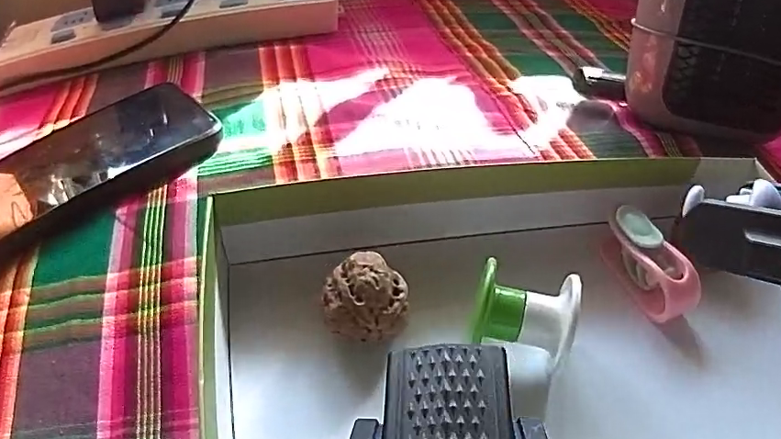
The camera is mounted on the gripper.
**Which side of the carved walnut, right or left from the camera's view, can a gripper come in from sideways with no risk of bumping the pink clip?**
left

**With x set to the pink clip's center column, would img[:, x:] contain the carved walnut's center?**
no

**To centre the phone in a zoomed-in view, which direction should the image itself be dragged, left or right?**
right

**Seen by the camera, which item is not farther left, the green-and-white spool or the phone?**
the green-and-white spool

